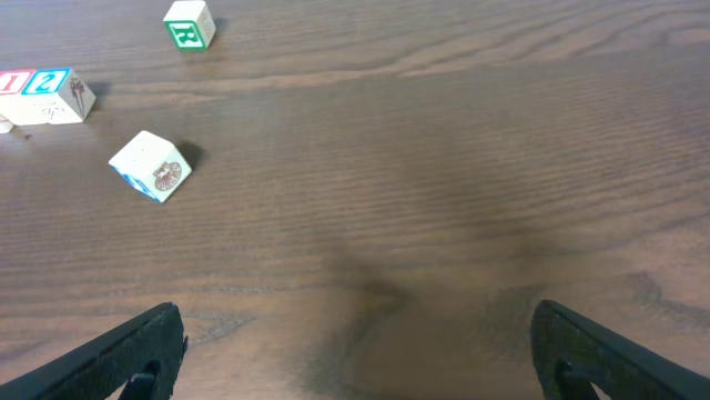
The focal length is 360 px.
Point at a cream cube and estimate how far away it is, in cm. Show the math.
Location: (58, 99)
Endpoints: (58, 69), (58, 123)
Span in pixels = 123 - 69 = 54 px
True span ≈ 4.2 cm
Depth = focal length * true span / span in pixels = 360 * 4.2 / 54 = 28.0 cm
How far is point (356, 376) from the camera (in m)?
0.177
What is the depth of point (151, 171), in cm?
22.1
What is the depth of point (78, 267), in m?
0.220
